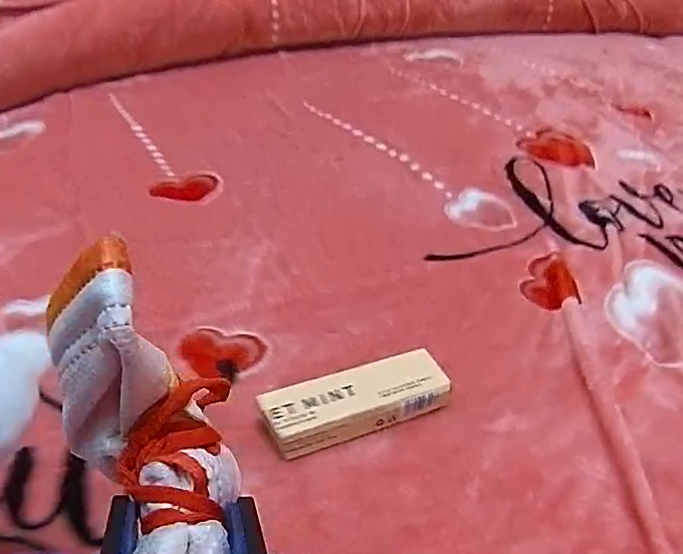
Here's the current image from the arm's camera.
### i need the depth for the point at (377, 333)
34.8 cm

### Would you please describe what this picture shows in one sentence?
A white and orange fabric item with red-orange cord around it is at the gripper in the foreground, and a small cream box lies on a pink blanket decorated with hearts and black script lettering.

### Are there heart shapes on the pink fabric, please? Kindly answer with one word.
Yes

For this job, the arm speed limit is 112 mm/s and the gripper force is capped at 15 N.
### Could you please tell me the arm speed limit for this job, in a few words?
112 mm/s

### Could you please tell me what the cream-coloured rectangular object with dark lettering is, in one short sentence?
It is a small cream-coloured box with printed text on it.

